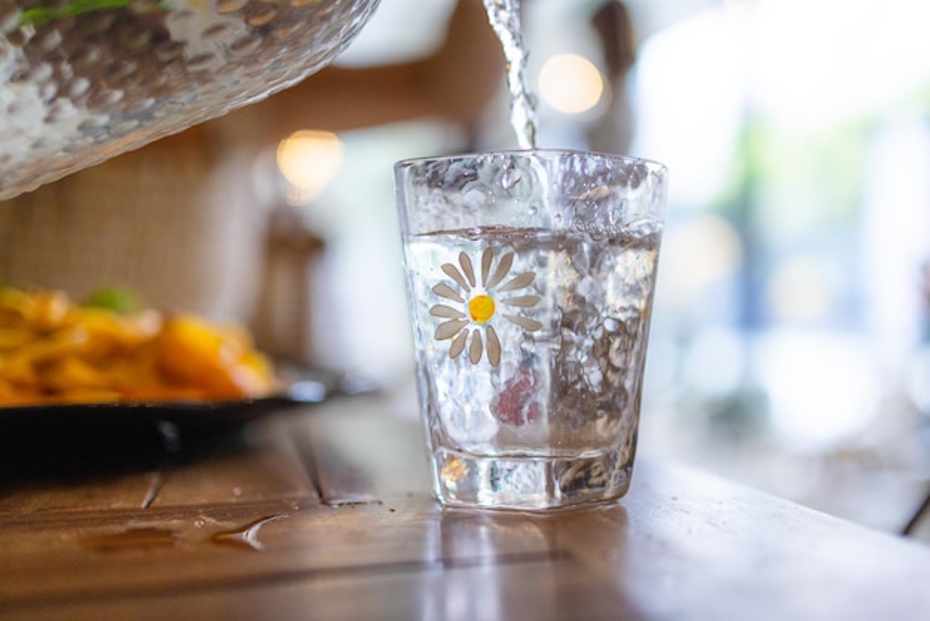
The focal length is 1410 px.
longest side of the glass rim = 77 millimeters
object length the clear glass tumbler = 98 millimeters
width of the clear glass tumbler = 65 millimeters
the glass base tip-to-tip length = 54 millimeters
